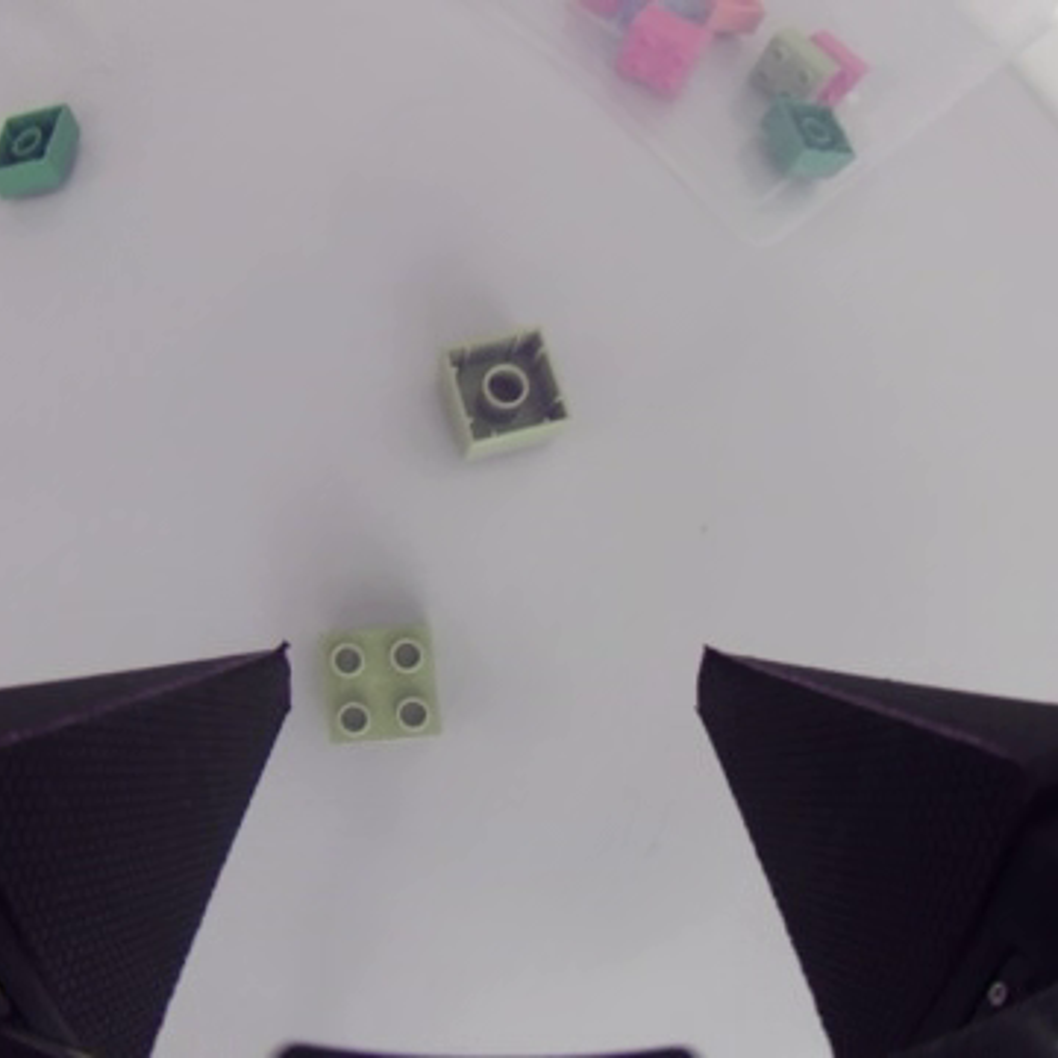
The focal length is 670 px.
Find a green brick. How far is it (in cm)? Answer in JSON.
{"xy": [374, 659], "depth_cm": 17.6}
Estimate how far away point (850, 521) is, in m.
0.228
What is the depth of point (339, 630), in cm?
19.4
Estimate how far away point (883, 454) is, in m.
0.237
